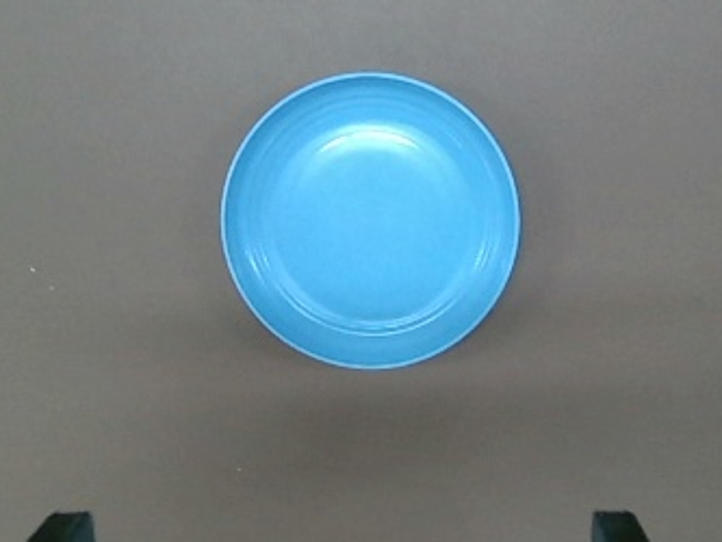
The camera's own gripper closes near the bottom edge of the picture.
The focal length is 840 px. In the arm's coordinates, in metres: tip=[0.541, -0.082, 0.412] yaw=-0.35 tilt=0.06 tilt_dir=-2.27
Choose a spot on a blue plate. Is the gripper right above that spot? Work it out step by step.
Blue plate: at (371, 194)
Where the gripper would land: (396, 218)
Gap right in the picture ≈ -0.017 m
Gap up in the picture ≈ 0.017 m
Picture right, in the arm's axes = (cos(yaw), sin(yaw)) = (cos(-0.35), sin(-0.35)) = (0.939, -0.343)
Picture up, in the arm's axes = (-sin(yaw), cos(yaw)) = (0.343, 0.939)
Move = gap right · picture right + gap up · picture up = -0.017 · (0.939, -0.343) + 0.017 · (0.343, 0.939) = (-0.010, 0.022) m
Target = tip + move = (0.541, -0.082) + (-0.010, 0.022) = (0.531, -0.060) m
Distance to move = √((-0.010)² + 0.022²) = 0.024 m
Lined up (within 0.02 m)? 0.024 ≥ 0.02, so no
